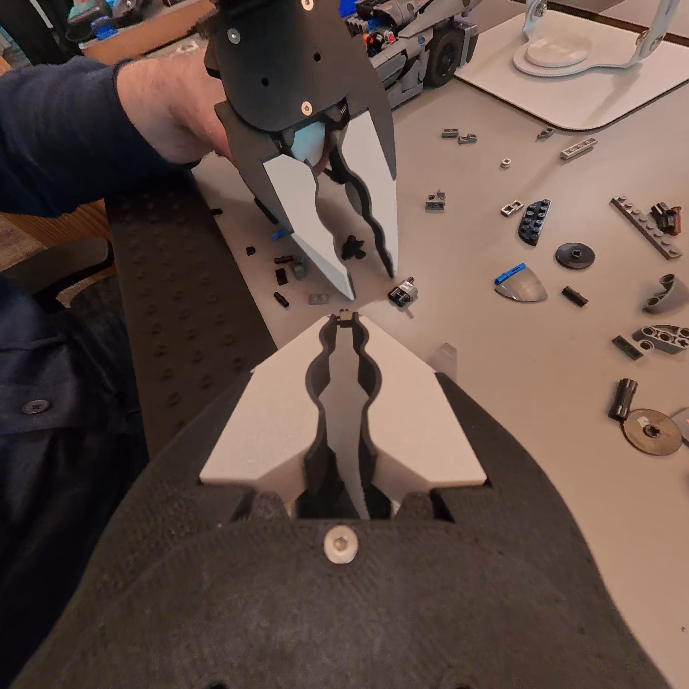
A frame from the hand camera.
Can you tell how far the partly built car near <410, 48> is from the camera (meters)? 0.295 m.
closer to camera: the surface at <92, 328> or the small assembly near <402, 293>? The small assembly near <402, 293>.
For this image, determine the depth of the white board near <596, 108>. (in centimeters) 27.2 cm.
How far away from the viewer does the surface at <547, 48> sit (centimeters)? 31.4 cm.
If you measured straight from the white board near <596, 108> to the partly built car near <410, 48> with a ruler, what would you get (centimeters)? 18.9 cm.
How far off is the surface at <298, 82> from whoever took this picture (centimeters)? 15.4 cm.
